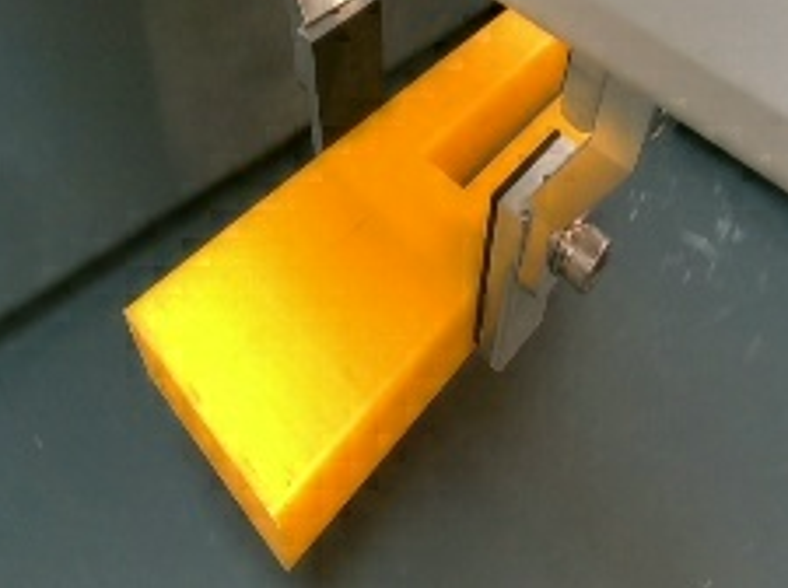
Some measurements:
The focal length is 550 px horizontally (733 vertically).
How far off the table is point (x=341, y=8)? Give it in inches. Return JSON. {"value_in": 2.5}
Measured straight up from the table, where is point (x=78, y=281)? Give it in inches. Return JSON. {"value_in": 0.0}
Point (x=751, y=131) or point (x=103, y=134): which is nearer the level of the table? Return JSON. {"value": "point (x=103, y=134)"}
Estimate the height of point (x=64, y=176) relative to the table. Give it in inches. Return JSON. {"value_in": 0.9}
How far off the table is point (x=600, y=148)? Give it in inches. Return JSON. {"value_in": 2.9}
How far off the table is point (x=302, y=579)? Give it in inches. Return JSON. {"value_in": 0.0}
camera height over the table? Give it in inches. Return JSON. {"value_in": 5.5}
